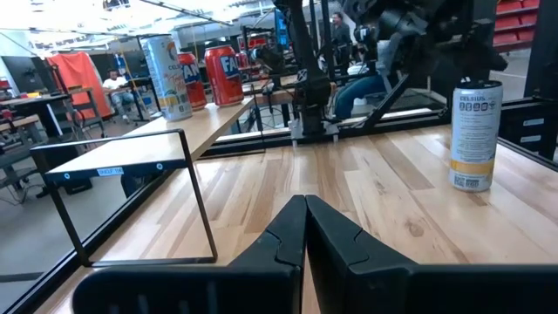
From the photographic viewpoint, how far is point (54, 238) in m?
2.240

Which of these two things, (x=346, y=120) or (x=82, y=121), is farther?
(x=82, y=121)

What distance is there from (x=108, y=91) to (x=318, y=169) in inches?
166.25

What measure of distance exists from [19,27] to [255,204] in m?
4.839

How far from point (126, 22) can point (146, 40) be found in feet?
13.849

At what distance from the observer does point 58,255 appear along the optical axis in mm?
1991

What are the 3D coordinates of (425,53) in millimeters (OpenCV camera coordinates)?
(207, -152, 401)

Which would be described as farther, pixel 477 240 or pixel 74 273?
pixel 74 273

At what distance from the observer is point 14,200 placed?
3.139 metres

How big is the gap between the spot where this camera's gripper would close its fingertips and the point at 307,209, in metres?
0.020

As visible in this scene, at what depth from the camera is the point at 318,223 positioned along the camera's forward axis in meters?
0.081

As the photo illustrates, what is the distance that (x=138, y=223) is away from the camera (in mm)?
499

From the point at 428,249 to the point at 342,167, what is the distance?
0.882ft

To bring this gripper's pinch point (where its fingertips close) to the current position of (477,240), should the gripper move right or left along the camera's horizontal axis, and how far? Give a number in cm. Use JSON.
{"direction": "right", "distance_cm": 22.3}

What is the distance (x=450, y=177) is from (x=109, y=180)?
367.3cm

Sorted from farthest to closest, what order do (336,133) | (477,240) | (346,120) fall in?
(346,120)
(336,133)
(477,240)

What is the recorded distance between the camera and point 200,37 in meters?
3.905

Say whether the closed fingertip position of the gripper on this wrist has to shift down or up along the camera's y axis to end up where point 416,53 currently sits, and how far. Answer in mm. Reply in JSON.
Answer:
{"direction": "up", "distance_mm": 171}

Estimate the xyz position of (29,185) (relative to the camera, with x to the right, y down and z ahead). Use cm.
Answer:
(-301.8, 31.0, 334.9)

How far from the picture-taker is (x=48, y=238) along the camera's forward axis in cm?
225.5

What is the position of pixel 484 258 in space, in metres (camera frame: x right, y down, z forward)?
(0.222, 0.108, 0.304)

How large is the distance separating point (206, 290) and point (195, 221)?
1.548 ft

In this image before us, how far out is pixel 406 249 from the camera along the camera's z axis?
1.107 feet

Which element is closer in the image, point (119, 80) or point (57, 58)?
point (57, 58)

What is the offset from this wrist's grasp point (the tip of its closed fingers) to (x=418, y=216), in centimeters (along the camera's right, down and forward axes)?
(18.1, 6.1, 28.2)

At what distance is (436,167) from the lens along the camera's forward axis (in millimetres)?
514

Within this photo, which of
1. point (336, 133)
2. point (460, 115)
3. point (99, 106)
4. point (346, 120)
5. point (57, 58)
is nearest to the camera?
point (460, 115)
